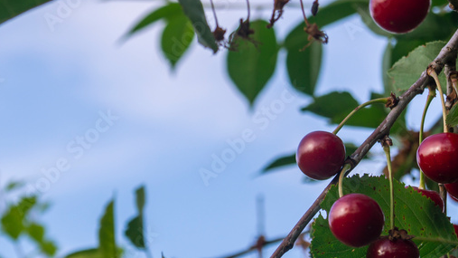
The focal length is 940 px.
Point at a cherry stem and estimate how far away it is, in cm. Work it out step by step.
Pixel: (423, 131)
Edges: (419, 187), (428, 88)
Size in the image = sqrt((428 - 419)**2 + (187 - 88)**2) = 99 px
Actual size ~ 3.6 cm
Depth = focal length * actual size / size in the image = 940 * 3.6 / 99 = 34.2 cm
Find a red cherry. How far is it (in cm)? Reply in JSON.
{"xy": [399, 4], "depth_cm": 32.8}
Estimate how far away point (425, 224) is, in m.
0.325
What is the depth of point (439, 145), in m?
0.308
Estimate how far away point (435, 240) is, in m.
0.323
